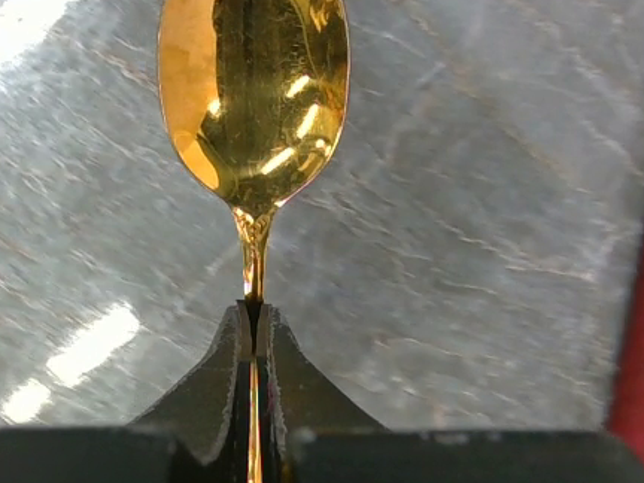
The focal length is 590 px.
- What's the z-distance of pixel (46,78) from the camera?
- About 163mm.
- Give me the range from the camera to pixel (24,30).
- About 159mm.
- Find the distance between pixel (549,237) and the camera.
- About 210mm.
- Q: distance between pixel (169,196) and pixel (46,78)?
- About 49mm.
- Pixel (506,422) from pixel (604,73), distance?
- About 128mm.
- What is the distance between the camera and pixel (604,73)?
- About 200mm.
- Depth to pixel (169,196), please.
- About 179mm.
